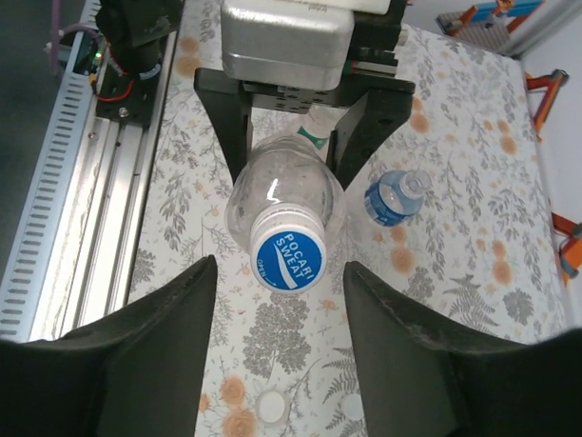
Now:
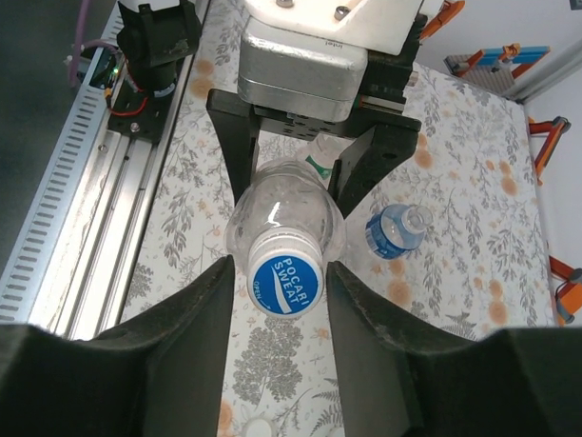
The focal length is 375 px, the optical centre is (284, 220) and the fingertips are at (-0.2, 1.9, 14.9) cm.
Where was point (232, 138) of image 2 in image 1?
[223, 117]
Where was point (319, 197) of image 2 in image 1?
[317, 170]
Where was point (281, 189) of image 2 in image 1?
[279, 166]
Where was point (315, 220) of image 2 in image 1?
[315, 194]
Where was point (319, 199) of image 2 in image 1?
[317, 172]
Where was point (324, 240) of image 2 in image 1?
[326, 213]
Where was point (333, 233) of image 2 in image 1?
[334, 206]
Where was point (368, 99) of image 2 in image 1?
[359, 64]
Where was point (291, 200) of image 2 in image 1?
[289, 176]
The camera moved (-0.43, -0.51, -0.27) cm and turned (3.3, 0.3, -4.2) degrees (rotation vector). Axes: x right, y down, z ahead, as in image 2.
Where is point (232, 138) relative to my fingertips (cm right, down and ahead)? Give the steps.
Same point in image 1: (223, 117)
Lens distortion: small
With the camera's turn undone = (223, 117) rotated by (-3.3, -0.3, 4.2) degrees = (229, 136)
Shift in x = 229 - 232 = -3 px, too small to triangulate
Depth by eye ~ 19.9 cm
Right of the camera = (x - centre x) * depth / focal length = (232 - 284) * 19.9 / 375 = -2.8 cm
Down from the camera = (y - centre y) * depth / focal length = (138 - 220) * 19.9 / 375 = -4.4 cm
From the fingertips = (right, down, depth) - fingertips = (-2.8, -4.4, 19.9) - (-0.2, 1.9, 14.9) = (-2.6, -6.3, 5.0) cm
Between the fingers? no
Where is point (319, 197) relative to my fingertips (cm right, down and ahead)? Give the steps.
Same point in image 1: (317, 170)
Lens distortion: small
With the camera's turn undone = (317, 170) rotated by (-3.3, -0.3, 4.2) degrees = (318, 194)
Shift in y = 194 - 197 = -3 px, too small to triangulate
Depth by eye ~ 19.0 cm
Right of the camera = (x - centre x) * depth / focal length = (319 - 284) * 19.0 / 375 = 1.8 cm
Down from the camera = (y - centre y) * depth / focal length = (197 - 220) * 19.0 / 375 = -1.2 cm
From the fingertips = (right, down, depth) - fingertips = (1.8, -1.2, 19.0) - (-0.2, 1.9, 14.9) = (2.0, -3.1, 4.1) cm
Between the fingers? no
